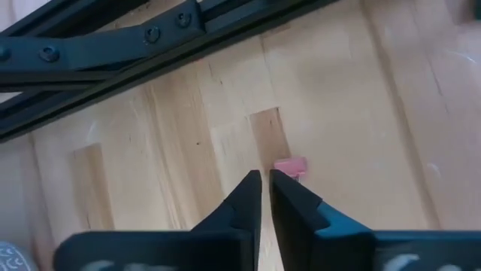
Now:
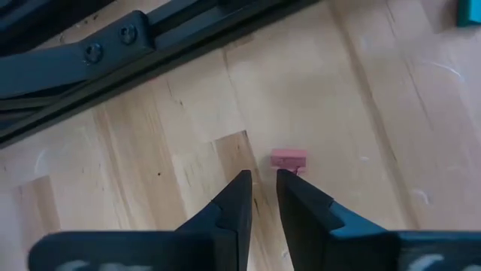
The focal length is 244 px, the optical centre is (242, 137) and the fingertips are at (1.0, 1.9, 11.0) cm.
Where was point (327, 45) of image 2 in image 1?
[355, 34]
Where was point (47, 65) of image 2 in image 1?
[114, 43]
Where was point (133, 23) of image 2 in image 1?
[188, 9]
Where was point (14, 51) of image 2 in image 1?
[77, 34]
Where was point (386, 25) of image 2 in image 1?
[409, 16]
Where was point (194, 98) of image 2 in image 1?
[232, 78]
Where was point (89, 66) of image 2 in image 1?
[147, 45]
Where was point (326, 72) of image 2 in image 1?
[353, 58]
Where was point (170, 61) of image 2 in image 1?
[213, 44]
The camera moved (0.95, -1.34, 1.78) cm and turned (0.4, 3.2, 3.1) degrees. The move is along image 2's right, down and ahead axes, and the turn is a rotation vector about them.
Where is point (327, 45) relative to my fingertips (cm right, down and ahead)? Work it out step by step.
Match in image 1: (355, 34)
Lens distortion: small
With the camera's turn undone = (355, 34) rotated by (-0.4, -3.2, -3.1) degrees = (333, 33)
Disparity in y = 33 - 45 = -12 px
Pixels from centre = 33 - 137 = -104 px
Depth = (focal length * move down - pixels from centre * move ahead) / disparity = (244 * (-1.34) - (-104) * 1.78) / (-12) = (-326.96 - (-185.12)) / (-12) = -141.84 / (-12) = 11.8 cm
Right of the camera = (x - centre x) * depth / focal length = (327 - 242) * 11.8 / 244 = 4.1 cm
Down from the camera = (y - centre y) * depth / focal length = (45 - 137) * 11.8 / 244 = -4.4 cm
Offset = (right, down, depth) - fingertips = (4.1, -4.4, 11.8) - (1.0, 1.9, 11.0) = (3.1, -6.3, 0.8) cm
Between the fingers? no
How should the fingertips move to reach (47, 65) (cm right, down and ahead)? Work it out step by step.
Match in image 1: (114, 43)
Lens distortion: small
With the camera's turn undone = (114, 43) rotated by (-0.4, -3.2, -3.1) degrees = (91, 50)
Disparity in x = 91 - 47 = 44 px
Pixels from centre = 91 - 242 = -151 px
Depth = (focal length * move right - pixels from centre * move ahead) / disparity = (244 * 0.95 - (-151) * 1.78) / 44 = (231.8 - (-268.78)) / 44 = 500.58 / 44 = 11.4 cm
Right of the camera = (x - centre x) * depth / focal length = (47 - 242) * 11.4 / 244 = -9.1 cm
Down from the camera = (y - centre y) * depth / focal length = (65 - 137) * 11.4 / 244 = -3.4 cm
Offset = (right, down, depth) - fingertips = (-9.1, -3.4, 11.4) - (1.0, 1.9, 11.0) = (-10.1, -5.3, 0.4) cm
Between the fingers? no
